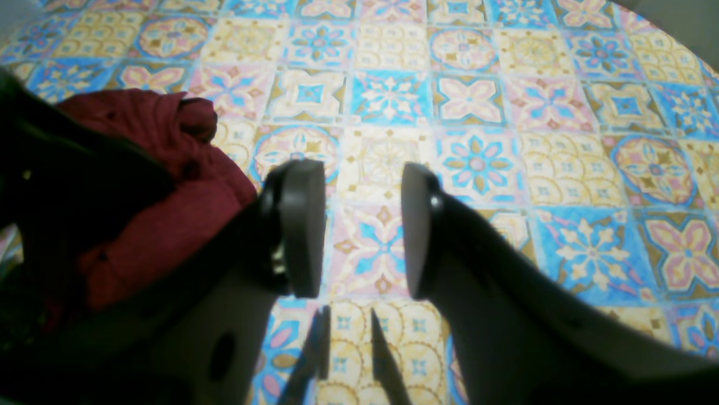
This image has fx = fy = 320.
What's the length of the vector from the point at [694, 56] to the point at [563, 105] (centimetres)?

I'd say 22.8 cm.

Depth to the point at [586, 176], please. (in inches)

Close to 12.3 in.

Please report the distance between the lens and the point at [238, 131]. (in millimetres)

Roughly 317 mm from the viewpoint.

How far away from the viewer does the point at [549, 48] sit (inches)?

Approximately 15.8 in.

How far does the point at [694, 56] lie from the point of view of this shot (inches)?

Depth: 16.0 in.

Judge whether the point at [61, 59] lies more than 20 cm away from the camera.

Yes

